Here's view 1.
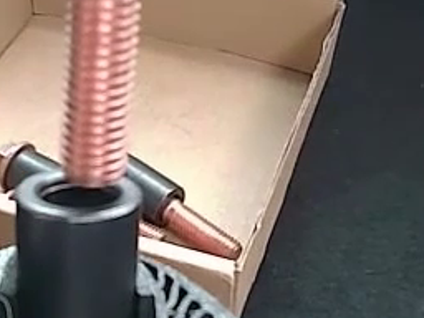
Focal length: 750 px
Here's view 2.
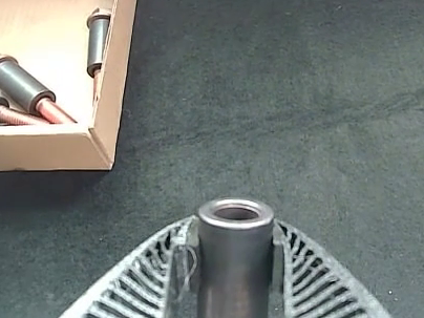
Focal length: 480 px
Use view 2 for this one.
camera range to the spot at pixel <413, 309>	22.4 centimetres.
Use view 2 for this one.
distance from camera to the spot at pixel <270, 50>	30.7 centimetres.
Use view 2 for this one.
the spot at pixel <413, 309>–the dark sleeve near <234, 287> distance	14.4 centimetres.
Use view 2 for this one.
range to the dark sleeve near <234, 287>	11.9 centimetres.
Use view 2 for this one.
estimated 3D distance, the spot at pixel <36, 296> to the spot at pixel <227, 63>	17.2 centimetres.
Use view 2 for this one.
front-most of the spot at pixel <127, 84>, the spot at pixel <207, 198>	The spot at pixel <207, 198>.
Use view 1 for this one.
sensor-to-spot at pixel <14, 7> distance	36.3 centimetres.
